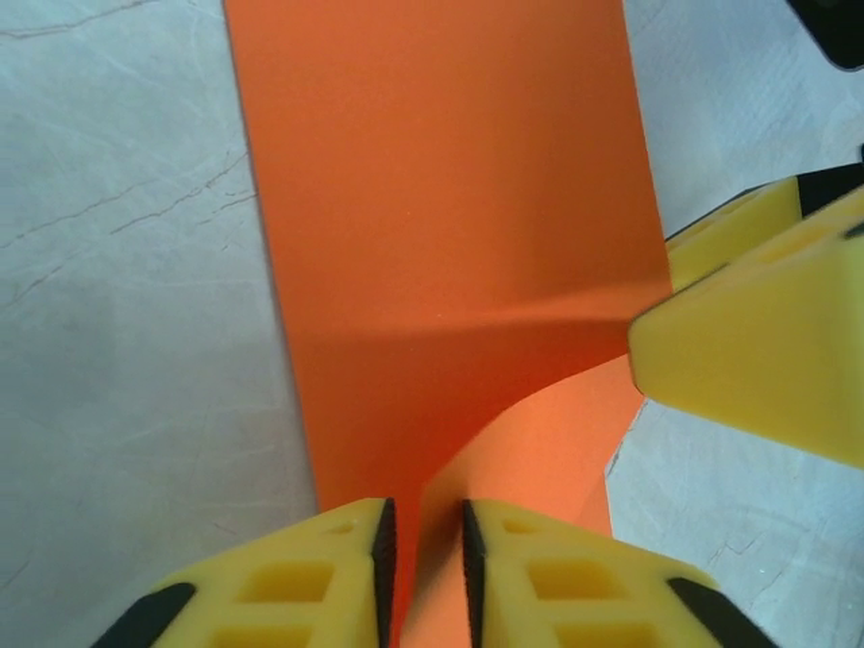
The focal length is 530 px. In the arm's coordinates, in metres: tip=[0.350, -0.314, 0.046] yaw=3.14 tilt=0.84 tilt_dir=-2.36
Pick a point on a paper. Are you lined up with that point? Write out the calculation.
Paper: at (446, 203)
Spot straight below the gripper: (417, 522)
Offset right in the image ≈ 0.019 m
Offset up in the image ≈ 0.066 m
Image right, in the arm's axes = (cos(yaw), sin(yaw)) = (cos(3.14), sin(3.14)) = (-1.000, 0.002)
Image up, in the arm's axes = (-sin(yaw), cos(yaw)) = (-0.002, -1.000)
Move = offset right * image right + offset up * image up = 0.019 * (-1.000, 0.002) + 0.066 * (-0.002, -1.000) = (-0.019, -0.066) m
New position = tip + move = (0.350, -0.314) + (-0.019, -0.066) = (0.331, -0.380) m
Length of the move = sqrt((-0.019)^2 + (-0.066)^2) = 0.069 m
Lined up (within 0.02 m)? 0.069 >= 0.02, so no
